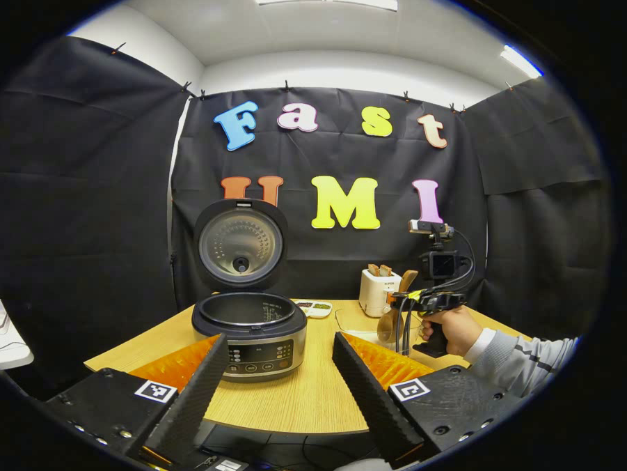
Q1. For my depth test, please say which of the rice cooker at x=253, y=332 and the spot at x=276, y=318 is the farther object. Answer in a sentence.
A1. Of the rice cooker at x=253, y=332 and the spot at x=276, y=318, the one farther from the camera is the spot at x=276, y=318.

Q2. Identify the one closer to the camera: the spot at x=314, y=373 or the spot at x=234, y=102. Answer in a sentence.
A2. When the spot at x=314, y=373 and the spot at x=234, y=102 are compared by distance to the camera, the closer is the spot at x=314, y=373.

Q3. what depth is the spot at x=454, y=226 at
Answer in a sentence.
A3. The camera sees the spot at x=454, y=226 at a depth of 38.8 inches.

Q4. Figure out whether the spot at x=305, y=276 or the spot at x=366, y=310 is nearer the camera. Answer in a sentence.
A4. Of the spot at x=305, y=276 and the spot at x=366, y=310, the one nearer the lens is the spot at x=366, y=310.

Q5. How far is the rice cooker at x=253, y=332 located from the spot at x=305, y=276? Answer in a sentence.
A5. The estimated distance from the spot at x=305, y=276 to the rice cooker at x=253, y=332 is 27.4 inches.

